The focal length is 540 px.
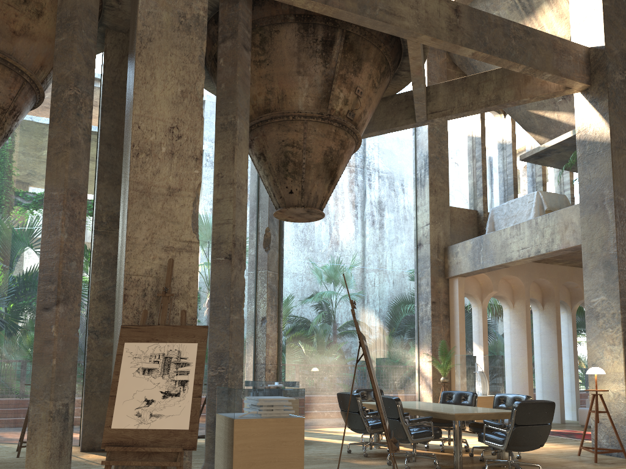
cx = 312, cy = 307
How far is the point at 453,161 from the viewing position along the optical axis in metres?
58.8

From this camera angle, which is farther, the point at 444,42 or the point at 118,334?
the point at 444,42

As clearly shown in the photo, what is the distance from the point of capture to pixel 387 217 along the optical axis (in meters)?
56.1

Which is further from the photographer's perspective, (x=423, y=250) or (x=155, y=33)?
(x=423, y=250)

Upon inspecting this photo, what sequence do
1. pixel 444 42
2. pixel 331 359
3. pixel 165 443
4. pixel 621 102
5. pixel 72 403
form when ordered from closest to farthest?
pixel 165 443 < pixel 72 403 < pixel 444 42 < pixel 621 102 < pixel 331 359

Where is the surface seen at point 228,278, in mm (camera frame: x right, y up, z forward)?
(-1007, 344, 6389)

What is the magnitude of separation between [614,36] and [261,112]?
5638mm

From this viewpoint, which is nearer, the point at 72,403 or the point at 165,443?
the point at 165,443

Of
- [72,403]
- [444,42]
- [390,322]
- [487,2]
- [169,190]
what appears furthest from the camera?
[390,322]

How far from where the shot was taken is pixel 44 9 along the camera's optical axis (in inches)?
260

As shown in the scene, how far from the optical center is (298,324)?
4986cm

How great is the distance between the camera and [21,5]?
20.9ft

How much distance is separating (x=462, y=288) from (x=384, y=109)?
4.31 m

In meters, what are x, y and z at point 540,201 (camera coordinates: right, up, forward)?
(4.51, 2.10, 10.67)

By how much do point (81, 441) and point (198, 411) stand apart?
15.4 feet

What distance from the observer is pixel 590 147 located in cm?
841

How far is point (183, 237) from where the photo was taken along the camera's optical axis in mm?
4762

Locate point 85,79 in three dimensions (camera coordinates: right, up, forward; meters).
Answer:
(-2.56, 2.57, 6.05)

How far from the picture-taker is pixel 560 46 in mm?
8270

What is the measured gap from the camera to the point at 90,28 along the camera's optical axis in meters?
6.15

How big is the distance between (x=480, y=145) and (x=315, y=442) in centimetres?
839

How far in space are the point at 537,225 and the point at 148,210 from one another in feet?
24.9

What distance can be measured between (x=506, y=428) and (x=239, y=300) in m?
3.93
